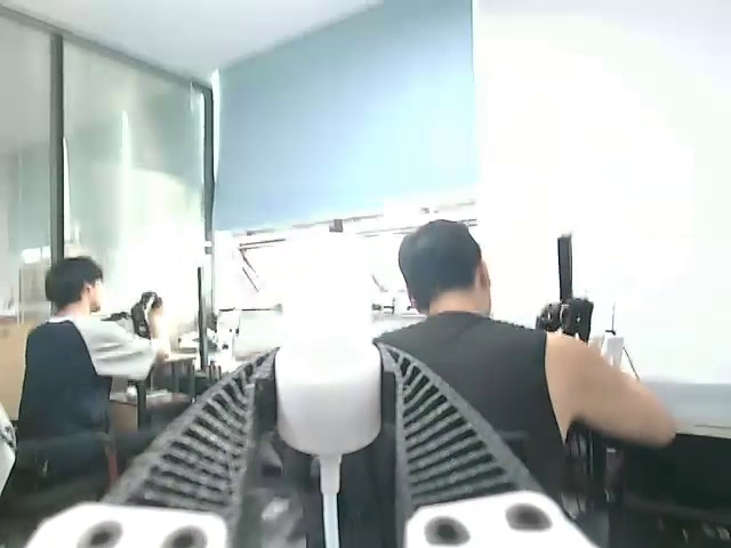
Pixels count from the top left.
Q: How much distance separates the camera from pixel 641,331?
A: about 183.8 centimetres
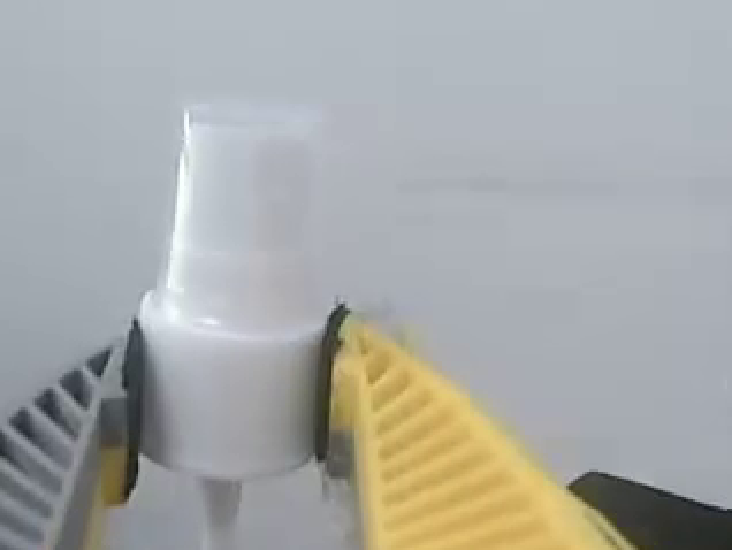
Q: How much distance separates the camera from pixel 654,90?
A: about 80.0 centimetres
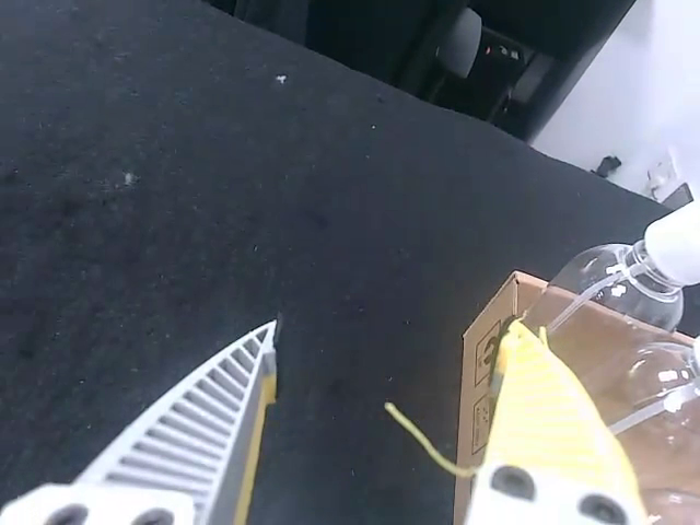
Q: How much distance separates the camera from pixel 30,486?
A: about 16.1 centimetres
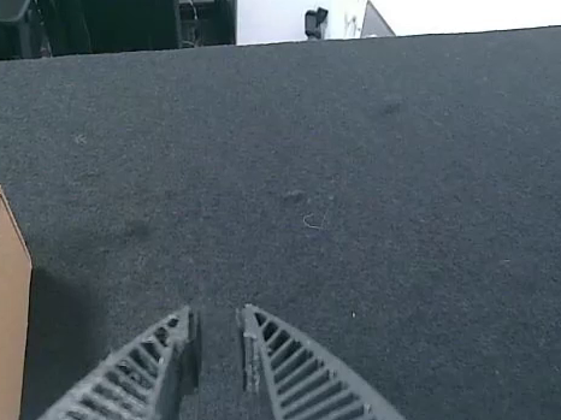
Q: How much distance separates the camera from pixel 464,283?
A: about 25.2 centimetres
